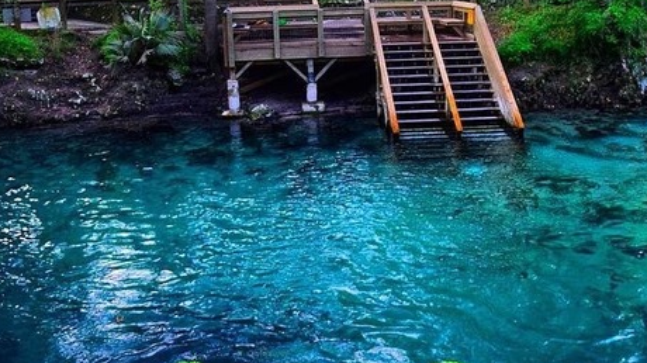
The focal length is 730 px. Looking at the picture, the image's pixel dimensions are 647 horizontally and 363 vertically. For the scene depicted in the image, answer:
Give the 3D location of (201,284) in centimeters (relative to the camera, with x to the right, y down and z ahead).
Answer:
(-159, 135, 955)

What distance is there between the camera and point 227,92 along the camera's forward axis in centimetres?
2001

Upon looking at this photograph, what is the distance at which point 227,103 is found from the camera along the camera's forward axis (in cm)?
1965

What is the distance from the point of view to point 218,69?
20773 millimetres

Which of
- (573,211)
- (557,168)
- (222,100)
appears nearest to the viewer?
(573,211)

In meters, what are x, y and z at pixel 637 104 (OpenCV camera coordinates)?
(8.18, -1.99, 18.68)

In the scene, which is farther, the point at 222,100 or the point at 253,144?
the point at 222,100

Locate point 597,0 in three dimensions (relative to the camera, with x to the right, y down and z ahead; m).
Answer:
(7.46, -4.93, 19.59)

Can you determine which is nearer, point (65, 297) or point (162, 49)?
point (65, 297)

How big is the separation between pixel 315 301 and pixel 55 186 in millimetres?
7282

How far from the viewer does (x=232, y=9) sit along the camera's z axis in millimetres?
18465

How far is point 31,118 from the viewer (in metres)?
18.6

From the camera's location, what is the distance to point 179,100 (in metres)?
19.9

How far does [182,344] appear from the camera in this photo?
7.99 meters

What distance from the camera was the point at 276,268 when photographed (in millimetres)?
10005

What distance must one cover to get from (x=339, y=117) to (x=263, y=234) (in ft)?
27.0

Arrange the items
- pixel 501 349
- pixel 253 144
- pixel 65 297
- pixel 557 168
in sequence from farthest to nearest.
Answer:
1. pixel 253 144
2. pixel 557 168
3. pixel 65 297
4. pixel 501 349

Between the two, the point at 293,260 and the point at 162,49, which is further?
the point at 162,49

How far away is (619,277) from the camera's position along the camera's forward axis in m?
9.20

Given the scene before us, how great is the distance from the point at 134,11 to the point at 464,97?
11200 millimetres

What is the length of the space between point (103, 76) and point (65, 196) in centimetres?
742

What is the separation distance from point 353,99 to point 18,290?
1227 cm

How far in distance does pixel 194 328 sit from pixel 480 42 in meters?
12.2
